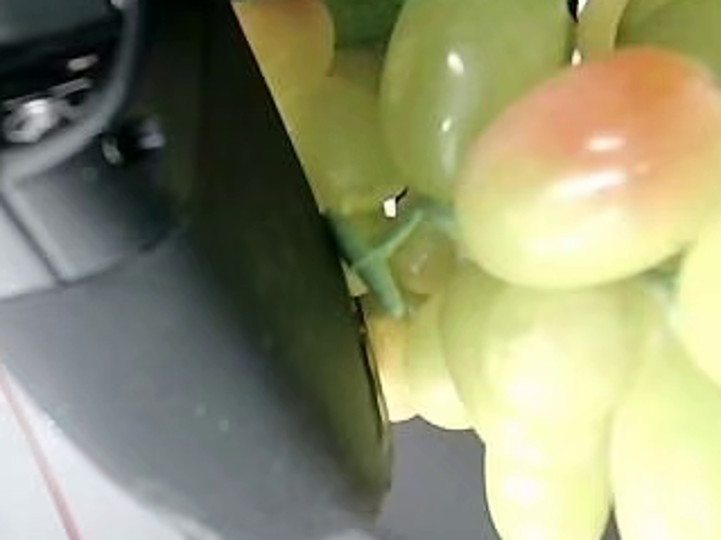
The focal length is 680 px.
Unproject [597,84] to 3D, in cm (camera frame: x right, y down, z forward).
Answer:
(2.2, -1.7, 6.2)

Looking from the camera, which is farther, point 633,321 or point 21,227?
point 633,321

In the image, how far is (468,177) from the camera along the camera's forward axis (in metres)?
0.068

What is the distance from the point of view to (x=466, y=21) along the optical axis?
73 mm

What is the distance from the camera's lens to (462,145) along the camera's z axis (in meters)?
0.078

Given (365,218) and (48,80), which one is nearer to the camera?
(48,80)

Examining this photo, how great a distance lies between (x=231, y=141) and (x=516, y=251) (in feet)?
0.093

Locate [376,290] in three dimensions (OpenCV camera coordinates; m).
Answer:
(0.002, 0.003, 0.091)

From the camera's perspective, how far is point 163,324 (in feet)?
0.200

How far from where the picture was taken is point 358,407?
9.0 cm

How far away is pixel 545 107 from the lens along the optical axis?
0.064 m

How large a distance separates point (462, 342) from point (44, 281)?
4.7cm

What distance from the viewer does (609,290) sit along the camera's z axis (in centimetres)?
7.1

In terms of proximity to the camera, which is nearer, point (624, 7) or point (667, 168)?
point (667, 168)

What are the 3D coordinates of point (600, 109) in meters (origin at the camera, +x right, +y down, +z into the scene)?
(0.021, -0.014, 0.061)

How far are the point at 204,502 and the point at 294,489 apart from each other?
1.1 centimetres

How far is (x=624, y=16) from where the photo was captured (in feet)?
0.286

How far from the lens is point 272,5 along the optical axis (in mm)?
81

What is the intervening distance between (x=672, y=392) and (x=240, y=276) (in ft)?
0.146

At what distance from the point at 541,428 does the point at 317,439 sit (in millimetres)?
25

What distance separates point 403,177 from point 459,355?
2.3 centimetres
